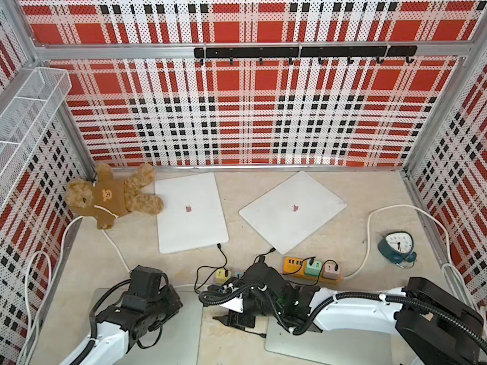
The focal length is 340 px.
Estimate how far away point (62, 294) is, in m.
0.94
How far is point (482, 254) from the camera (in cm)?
92.0
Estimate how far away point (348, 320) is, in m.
0.55
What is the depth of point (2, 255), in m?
0.81
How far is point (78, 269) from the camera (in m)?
0.99
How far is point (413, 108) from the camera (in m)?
1.09
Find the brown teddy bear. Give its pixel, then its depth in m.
(106, 197), 1.047 m
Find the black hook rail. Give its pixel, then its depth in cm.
(261, 53), 89.7 cm
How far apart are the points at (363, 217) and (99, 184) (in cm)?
85.4
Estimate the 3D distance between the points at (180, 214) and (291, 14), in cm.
65.3
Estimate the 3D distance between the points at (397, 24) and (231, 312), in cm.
84.5
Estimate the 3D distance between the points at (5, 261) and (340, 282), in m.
0.86
